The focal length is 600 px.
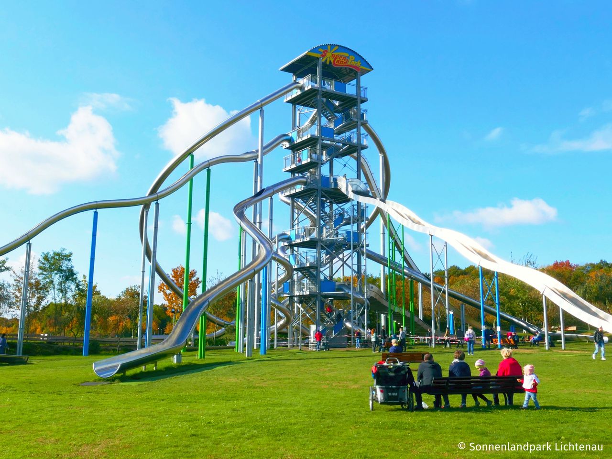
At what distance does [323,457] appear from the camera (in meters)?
8.07

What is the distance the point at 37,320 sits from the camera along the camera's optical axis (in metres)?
55.4

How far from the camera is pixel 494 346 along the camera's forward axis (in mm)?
31469

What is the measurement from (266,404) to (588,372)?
10795 mm

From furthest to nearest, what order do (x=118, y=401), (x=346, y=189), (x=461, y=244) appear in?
(x=346, y=189)
(x=461, y=244)
(x=118, y=401)

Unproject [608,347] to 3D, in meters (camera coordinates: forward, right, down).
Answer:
(30.42, 15.34, 6.00)

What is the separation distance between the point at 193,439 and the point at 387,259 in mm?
31077

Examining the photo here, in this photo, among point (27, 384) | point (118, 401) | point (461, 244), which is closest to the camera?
point (118, 401)

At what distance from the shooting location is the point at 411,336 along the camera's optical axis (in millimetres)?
34969

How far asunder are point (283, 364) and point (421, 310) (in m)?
24.6

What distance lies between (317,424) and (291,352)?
21275 mm

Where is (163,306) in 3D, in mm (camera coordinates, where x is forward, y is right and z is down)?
(71062, -16905, 9146)

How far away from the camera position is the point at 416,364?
21.0 meters

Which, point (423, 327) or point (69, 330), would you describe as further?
point (69, 330)

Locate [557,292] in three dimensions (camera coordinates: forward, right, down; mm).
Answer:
(23094, 9690, 2439)

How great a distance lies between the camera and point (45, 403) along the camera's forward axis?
13148 millimetres

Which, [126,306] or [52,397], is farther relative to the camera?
[126,306]

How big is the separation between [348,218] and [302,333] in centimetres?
1468

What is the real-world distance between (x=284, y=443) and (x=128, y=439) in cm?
245

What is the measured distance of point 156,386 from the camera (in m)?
16.2

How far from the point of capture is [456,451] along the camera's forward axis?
831cm

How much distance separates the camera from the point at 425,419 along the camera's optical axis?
1067 cm

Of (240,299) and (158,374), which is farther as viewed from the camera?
(240,299)
